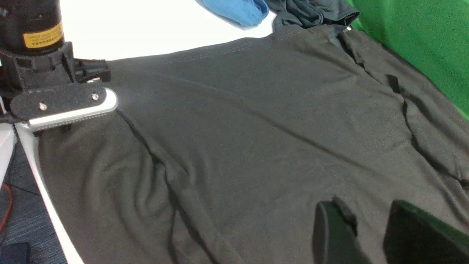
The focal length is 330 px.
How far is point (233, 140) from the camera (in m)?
0.486
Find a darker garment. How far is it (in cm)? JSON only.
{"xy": [261, 125], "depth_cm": 51.6}
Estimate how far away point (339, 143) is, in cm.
52.4
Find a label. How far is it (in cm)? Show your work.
Position in the image: (39, 39)
Opposite edges: (24, 43), (62, 31)
Apparent size = √((62 − 24)² + (43 − 31)²) = 40 px
Physical size ≈ 3.6 cm
Depth = focal length × physical size ÷ apparent size = 330 × 3.6 ÷ 40 = 29.7 cm
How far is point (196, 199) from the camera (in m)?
0.417
